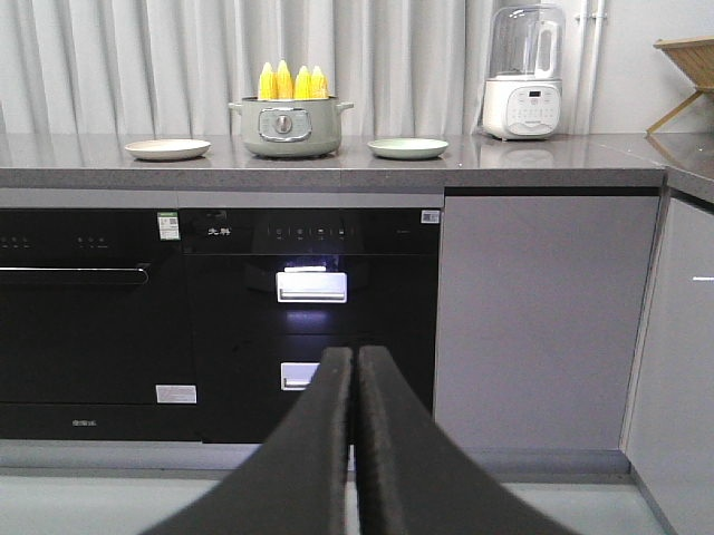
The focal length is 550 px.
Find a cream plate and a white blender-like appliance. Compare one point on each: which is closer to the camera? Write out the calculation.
Cream plate: pixel (194, 147), depth ≈ 129.8 cm
White blender-like appliance: pixel (521, 99), depth ≈ 153.6 cm
Comparison: 129.8 < 153.6
Answer: cream plate
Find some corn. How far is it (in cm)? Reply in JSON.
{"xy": [269, 88], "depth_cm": 137.7}
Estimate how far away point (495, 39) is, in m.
1.669
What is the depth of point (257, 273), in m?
1.284
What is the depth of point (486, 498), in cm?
6.6
